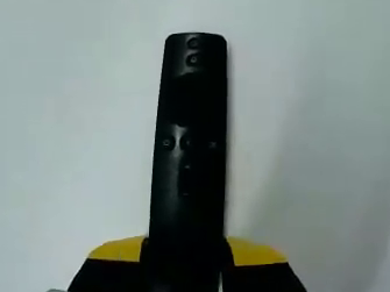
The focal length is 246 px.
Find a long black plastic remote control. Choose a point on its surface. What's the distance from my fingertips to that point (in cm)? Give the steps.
Where the fingertips would meet: at (184, 210), depth ~ 12.4 cm
Long black plastic remote control: at (187, 166), depth ~ 11.4 cm
Forward = object depth - fingertip depth = 11.4 - 12.4 = -1.0 cm
Right of the fingertips ~ 0.2 cm
Down from the fingertips ~ -2.7 cm
Distance = sqrt(forward**2 + right**2 + down**2) = sqrt((-1.0)**2 + 0.2**2 + (-2.7)**2) = 2.9 cm
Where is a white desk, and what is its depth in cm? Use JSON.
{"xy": [327, 50], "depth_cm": 15.5}
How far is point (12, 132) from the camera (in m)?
0.149
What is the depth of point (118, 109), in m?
0.149
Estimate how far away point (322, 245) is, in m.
0.120
